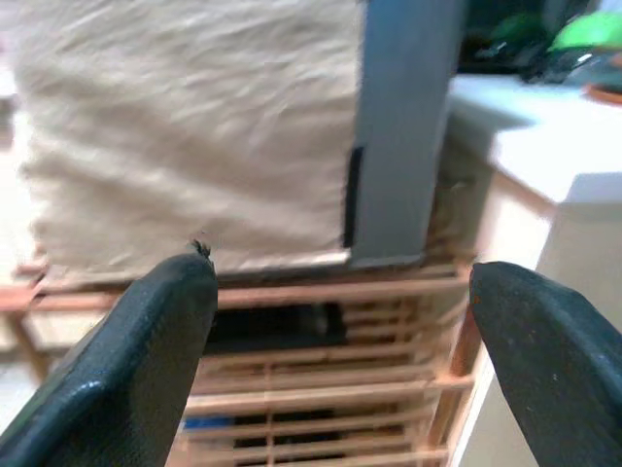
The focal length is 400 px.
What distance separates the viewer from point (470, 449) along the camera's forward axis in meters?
0.66

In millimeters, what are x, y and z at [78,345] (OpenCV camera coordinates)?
(-37, 18, 61)

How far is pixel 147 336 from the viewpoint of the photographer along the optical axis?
0.209 feet

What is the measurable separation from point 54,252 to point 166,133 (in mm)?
167

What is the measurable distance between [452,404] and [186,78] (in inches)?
23.48

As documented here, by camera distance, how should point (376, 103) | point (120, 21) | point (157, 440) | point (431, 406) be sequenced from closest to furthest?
point (157, 440) < point (120, 21) < point (376, 103) < point (431, 406)

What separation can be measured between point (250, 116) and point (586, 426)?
1.042 ft

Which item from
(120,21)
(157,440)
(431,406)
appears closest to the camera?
(157,440)

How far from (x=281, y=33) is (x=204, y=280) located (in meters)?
0.28

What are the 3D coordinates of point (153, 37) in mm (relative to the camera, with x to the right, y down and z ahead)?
(-126, -150, 303)

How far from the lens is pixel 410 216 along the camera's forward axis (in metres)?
0.45

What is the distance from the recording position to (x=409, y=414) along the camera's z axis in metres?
0.71

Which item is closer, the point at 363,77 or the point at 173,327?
the point at 173,327

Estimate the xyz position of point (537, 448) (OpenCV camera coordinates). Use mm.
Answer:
(42, 41, 75)

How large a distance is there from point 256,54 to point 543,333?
306mm

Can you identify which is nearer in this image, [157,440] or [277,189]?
[157,440]

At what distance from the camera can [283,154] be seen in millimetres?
357

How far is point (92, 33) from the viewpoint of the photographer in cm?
29.8

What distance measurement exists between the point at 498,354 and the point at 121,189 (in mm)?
343

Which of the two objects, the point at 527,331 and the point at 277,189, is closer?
the point at 527,331

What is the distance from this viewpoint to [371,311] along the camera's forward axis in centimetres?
67.1

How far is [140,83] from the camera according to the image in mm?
314

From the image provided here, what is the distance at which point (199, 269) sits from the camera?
87mm
